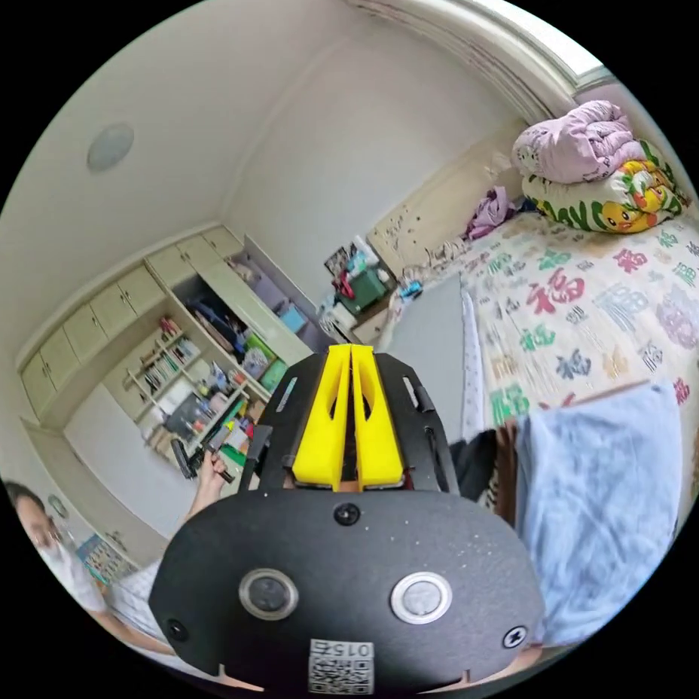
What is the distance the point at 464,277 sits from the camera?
4.245 feet

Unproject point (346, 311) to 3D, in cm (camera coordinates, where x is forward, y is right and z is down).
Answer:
(269.9, -4.2, -48.5)

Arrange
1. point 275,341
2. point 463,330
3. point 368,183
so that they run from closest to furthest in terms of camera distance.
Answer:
point 463,330
point 368,183
point 275,341

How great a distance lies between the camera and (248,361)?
8.703 ft

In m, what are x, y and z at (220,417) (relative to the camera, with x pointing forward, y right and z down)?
(2.169, -1.518, 0.798)

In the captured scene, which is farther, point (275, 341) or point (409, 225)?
point (275, 341)

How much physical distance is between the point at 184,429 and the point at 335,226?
10.514ft

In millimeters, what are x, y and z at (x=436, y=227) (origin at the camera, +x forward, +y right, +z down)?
(1960, 928, -1291)

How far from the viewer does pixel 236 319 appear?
9.289 ft

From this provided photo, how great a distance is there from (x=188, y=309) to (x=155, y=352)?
78.7 centimetres

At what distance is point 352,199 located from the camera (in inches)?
86.17

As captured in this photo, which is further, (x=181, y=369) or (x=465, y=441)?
(x=181, y=369)

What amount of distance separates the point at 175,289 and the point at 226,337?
1024 mm

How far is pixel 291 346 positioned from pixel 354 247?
1647 millimetres

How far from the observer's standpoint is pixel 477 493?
36.5cm

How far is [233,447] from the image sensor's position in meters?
2.328

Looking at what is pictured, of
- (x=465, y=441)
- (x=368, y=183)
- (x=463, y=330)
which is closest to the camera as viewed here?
(x=465, y=441)

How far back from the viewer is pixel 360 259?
7.696 feet

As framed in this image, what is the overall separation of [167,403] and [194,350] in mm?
850

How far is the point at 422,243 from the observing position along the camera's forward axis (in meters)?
2.110

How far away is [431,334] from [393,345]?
1.026 feet

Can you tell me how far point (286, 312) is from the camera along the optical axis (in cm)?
335.1

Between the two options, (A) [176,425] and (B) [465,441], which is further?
(A) [176,425]
